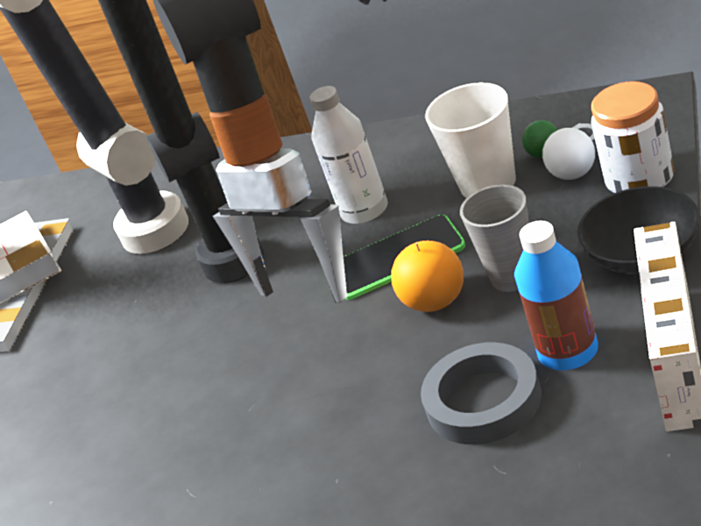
Compute the depth of the phone at (383, 252) in camera coordinates. Report lengths in cm. Round it. Format: JSON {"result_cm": 149}
Camera distance of the spot at pixel (534, 294)? Report lengths in cm. Round it. Format: JSON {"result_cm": 123}
depth from camera for the spot at pixel (183, 207)
Report lengths in cm. Round it. Format: JSON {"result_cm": 166}
